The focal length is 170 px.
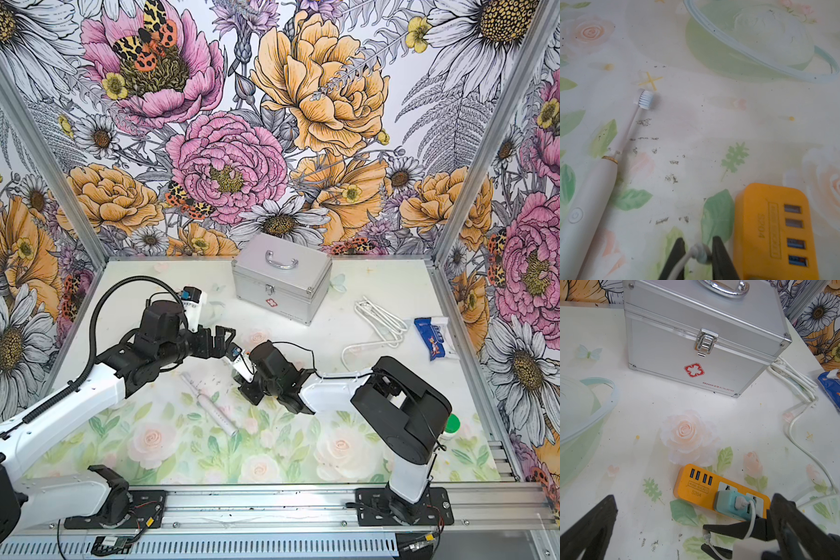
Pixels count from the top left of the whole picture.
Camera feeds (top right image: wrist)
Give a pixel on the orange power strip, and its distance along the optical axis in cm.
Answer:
(771,238), 11.1 cm

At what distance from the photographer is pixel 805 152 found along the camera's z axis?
178 mm

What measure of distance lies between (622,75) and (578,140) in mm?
95

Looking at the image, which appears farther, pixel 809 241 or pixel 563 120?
pixel 563 120

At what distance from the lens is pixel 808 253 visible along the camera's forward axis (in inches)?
4.20

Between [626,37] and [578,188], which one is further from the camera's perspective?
[626,37]

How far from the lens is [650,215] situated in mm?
144

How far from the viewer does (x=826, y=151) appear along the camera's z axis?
7.06 inches

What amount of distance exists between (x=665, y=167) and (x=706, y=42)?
189mm

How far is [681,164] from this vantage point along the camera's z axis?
0.546ft

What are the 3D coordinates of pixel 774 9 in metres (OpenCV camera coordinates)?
(0.128, -0.209, 0.300)

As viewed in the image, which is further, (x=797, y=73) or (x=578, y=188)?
(x=797, y=73)

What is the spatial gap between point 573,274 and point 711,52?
0.269 metres

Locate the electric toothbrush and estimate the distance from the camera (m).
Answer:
(587, 199), 0.133 m

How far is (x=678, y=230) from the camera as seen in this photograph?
0.139 metres

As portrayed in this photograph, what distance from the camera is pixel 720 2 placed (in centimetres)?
30.6

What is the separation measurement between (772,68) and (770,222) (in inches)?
7.64

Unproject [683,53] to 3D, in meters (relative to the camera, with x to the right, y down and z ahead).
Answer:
(-0.025, -0.115, 0.243)

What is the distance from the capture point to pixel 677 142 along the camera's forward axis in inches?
6.99
